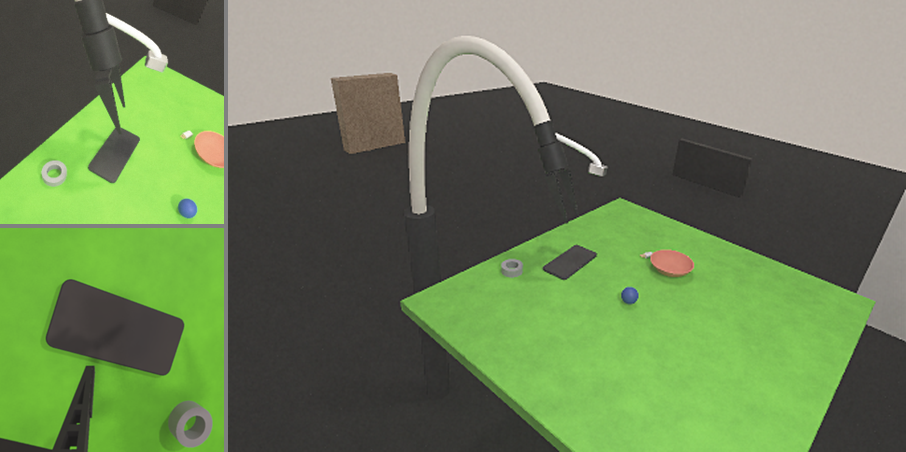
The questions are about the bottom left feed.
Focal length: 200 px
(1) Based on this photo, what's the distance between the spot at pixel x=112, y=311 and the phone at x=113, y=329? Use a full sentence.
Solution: The actual distance between the spot at pixel x=112, y=311 and the phone at x=113, y=329 is close to 2.0 cm.
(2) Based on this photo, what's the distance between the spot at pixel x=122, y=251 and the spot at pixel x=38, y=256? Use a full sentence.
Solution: The actual distance between the spot at pixel x=122, y=251 and the spot at pixel x=38, y=256 is close to 9.1 cm.
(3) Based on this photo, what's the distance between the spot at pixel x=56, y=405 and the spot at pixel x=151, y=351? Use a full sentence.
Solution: The actual distance between the spot at pixel x=56, y=405 and the spot at pixel x=151, y=351 is close to 12.5 cm.
